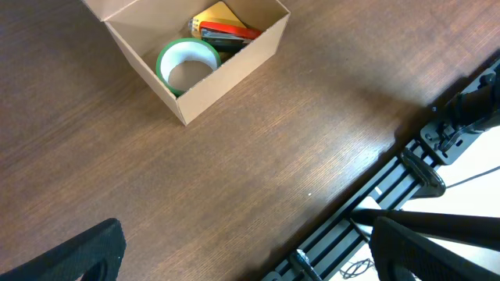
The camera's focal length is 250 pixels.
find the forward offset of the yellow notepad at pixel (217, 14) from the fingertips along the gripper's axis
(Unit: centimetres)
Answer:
Around 39 centimetres to go.
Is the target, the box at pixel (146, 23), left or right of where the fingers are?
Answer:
My answer: left.
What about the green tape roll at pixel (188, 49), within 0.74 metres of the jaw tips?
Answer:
Yes.
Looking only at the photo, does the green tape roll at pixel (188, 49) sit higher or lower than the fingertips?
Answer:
In the photo, the green tape roll at pixel (188, 49) appears higher than the fingertips.
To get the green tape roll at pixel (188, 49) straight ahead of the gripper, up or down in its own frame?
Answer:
In the gripper frame, pointing straight at the green tape roll at pixel (188, 49) requires the gripper to move up.
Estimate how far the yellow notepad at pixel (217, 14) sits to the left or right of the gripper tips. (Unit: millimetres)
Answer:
54 millimetres to the left to line up with the yellow notepad at pixel (217, 14).
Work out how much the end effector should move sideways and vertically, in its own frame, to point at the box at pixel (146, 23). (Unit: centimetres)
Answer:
The in-plane displacement from the gripper axis to the box at pixel (146, 23) amounts to 14 centimetres to the left and 7 centimetres up.
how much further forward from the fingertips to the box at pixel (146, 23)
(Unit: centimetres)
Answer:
31 centimetres from the fingertips.
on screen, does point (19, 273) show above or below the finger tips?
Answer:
Point (19, 273) appears below the finger tips in the picture.
